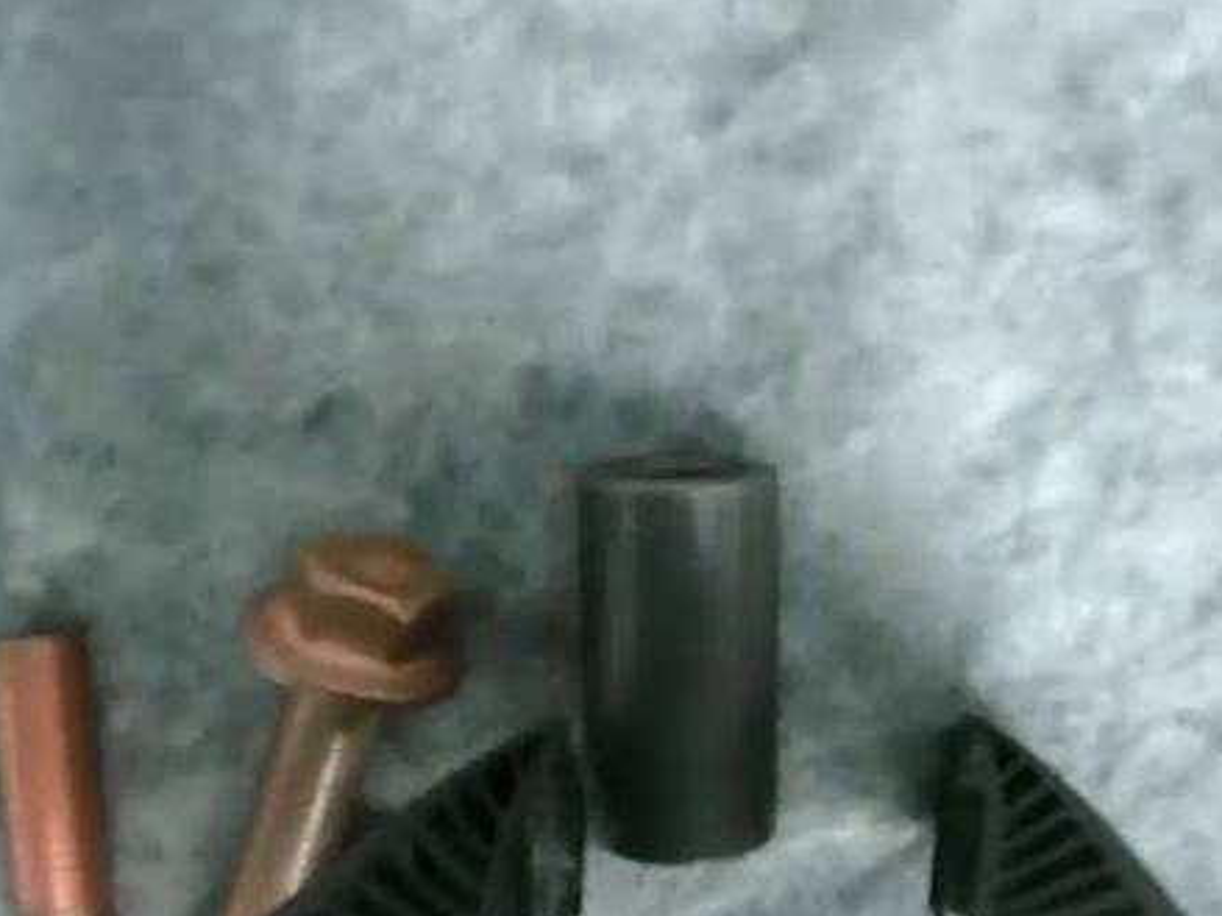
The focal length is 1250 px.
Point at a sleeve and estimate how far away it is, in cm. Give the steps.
Position in the image: (680, 652)
Opposite edges: (679, 455), (679, 864)
Size in pixels = 864 - 455 = 409 px
Physical size ≈ 4.0 cm
Distance = focal length * physical size / size in pixels = 1250 * 4.0 / 409 = 12.2 cm
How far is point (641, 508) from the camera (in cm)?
11.6
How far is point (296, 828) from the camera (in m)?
0.13
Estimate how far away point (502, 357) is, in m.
0.13
